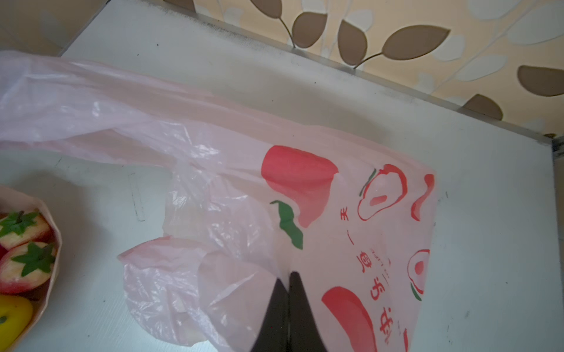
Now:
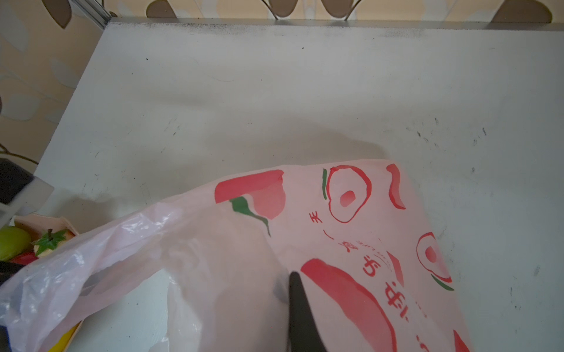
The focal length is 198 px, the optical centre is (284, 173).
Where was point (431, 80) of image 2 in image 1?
[414, 142]
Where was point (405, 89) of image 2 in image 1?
[393, 144]
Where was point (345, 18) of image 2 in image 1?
[354, 67]
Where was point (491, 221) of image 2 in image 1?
[441, 269]
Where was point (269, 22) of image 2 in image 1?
[287, 48]
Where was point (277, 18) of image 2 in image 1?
[295, 46]
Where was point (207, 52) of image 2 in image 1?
[223, 58]
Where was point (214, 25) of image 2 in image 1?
[234, 34]
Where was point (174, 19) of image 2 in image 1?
[193, 13]
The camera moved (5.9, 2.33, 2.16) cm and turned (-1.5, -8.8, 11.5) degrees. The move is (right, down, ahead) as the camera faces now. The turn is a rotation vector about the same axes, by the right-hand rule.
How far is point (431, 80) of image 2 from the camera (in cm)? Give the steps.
In image 1: (414, 142)
Lens distortion: small, but non-square pixels can throw off triangulation
Depth ~ 36.6 cm
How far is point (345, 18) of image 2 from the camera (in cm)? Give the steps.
In image 1: (354, 67)
Lens distortion: small, but non-square pixels can throw off triangulation
Depth ~ 43.2 cm
